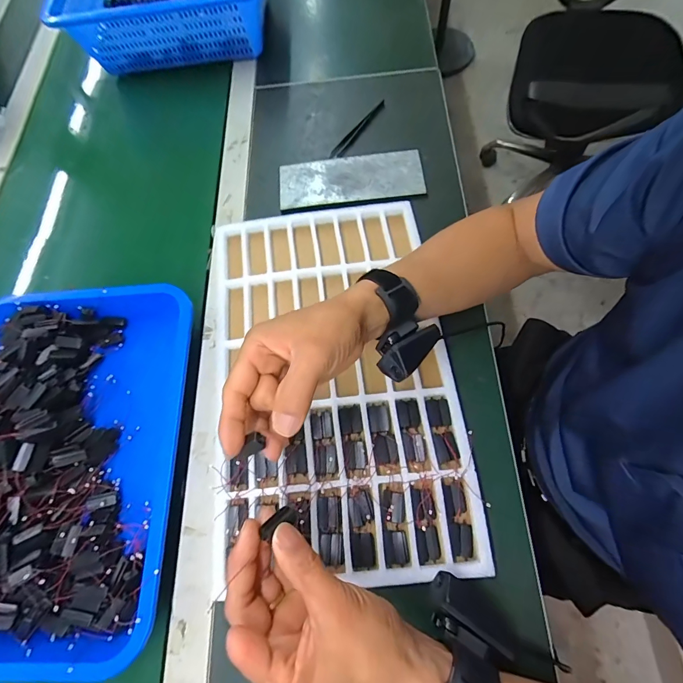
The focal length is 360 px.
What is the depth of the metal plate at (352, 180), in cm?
50.1
